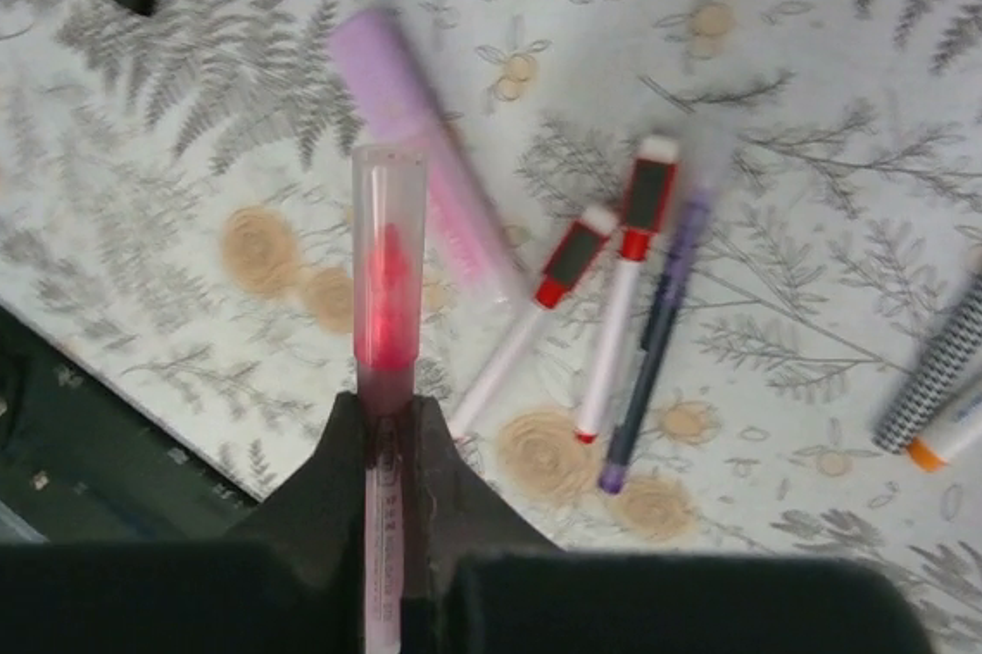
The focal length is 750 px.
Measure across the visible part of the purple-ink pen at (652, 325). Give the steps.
Actual size ≈ 13.5 cm
Edge pixels: (599, 487), (720, 124)
Apparent size = sqrt((720 - 599)^2 + (487 - 124)^2) = 383 px
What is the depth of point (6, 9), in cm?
34.3
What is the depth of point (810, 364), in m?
0.242
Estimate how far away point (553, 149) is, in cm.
25.7
